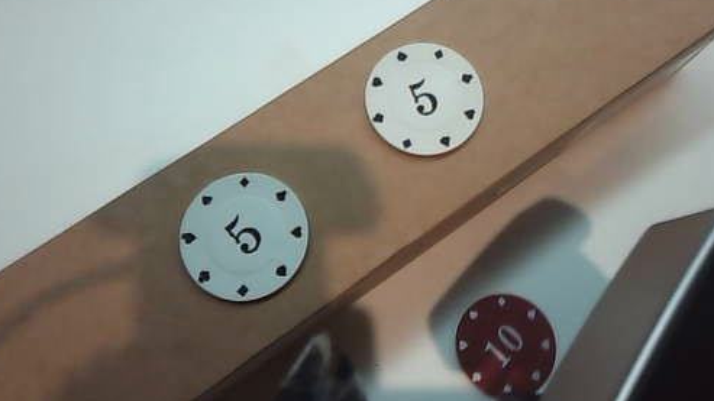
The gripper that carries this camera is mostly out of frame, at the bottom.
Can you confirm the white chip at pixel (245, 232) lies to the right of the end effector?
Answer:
no
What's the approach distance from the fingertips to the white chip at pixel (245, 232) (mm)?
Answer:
92
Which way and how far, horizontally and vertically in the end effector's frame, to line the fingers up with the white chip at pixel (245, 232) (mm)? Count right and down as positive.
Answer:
[-35, 47]
